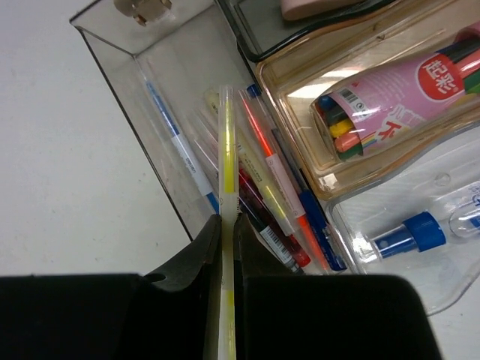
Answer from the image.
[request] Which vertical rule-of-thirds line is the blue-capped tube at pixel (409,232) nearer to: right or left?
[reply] Right.
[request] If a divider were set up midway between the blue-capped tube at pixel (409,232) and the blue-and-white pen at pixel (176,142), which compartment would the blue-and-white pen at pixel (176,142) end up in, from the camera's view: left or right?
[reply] Left.
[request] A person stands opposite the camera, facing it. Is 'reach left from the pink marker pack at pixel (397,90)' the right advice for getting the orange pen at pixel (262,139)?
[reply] No.
